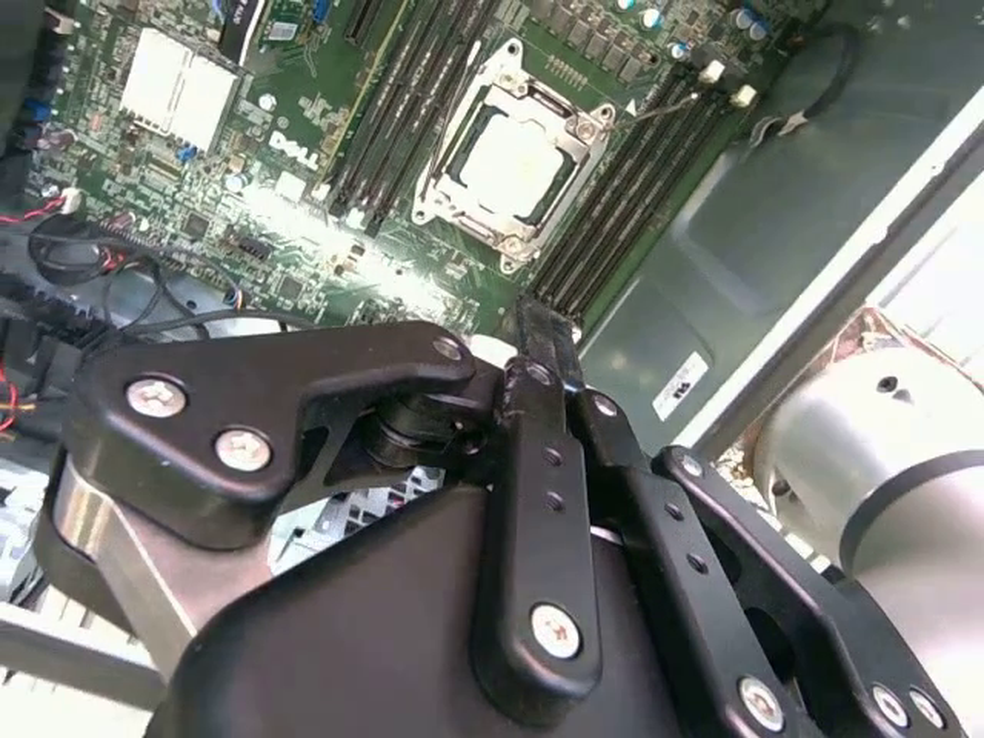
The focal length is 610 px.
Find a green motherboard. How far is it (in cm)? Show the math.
Location: (268, 137)
Endpoints: (36, 166), (708, 166)
Size in the image = 708 − 36 = 672 px
Physical size ≈ 35.5 cm
Distance from the camera = focal length × physical size / size in the image = 610 × 35.5 / 672 = 32.2 cm
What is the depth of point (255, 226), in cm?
33.4
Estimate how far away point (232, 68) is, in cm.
29.6
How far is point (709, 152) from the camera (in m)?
0.321
